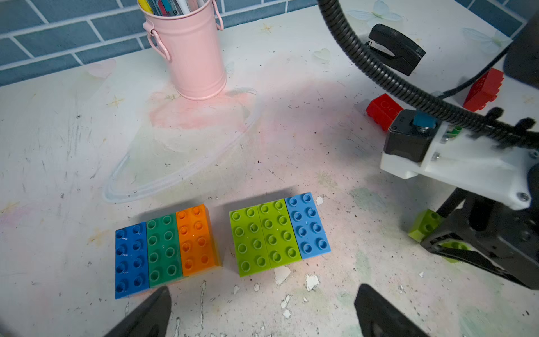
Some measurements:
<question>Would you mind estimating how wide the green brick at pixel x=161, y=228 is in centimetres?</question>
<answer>3.2 centimeters.</answer>
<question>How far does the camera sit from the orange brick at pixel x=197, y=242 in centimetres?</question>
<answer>19.3 centimeters.</answer>
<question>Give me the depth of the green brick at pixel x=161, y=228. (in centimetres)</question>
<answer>20.3 centimeters.</answer>
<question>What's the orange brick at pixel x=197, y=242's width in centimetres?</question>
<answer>3.4 centimeters.</answer>
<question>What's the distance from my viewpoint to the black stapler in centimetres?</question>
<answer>33.3 centimeters.</answer>
